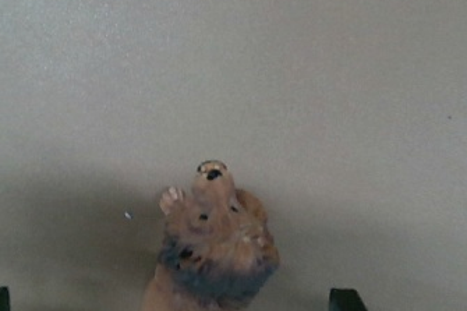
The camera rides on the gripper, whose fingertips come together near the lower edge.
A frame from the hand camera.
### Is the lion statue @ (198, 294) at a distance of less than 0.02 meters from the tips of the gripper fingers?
yes

